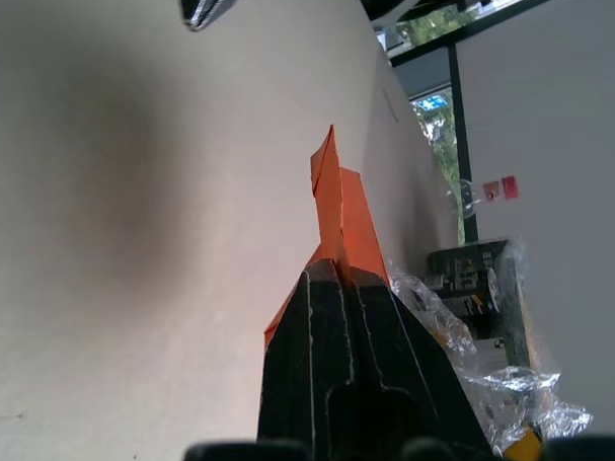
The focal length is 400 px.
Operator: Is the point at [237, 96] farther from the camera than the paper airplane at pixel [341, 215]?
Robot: Yes.
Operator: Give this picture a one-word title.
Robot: Folded
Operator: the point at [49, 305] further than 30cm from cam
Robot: No.
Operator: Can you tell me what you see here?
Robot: My black gripper is at a folded piece of orange paper above a pale surface, with crumpled clear plastic and a dark box to the right and windows beyond.
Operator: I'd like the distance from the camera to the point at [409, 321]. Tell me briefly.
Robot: The camera sees the point at [409, 321] at a depth of 7cm.
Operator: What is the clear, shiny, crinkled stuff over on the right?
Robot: It looks like crumpled clear plastic wrapping.
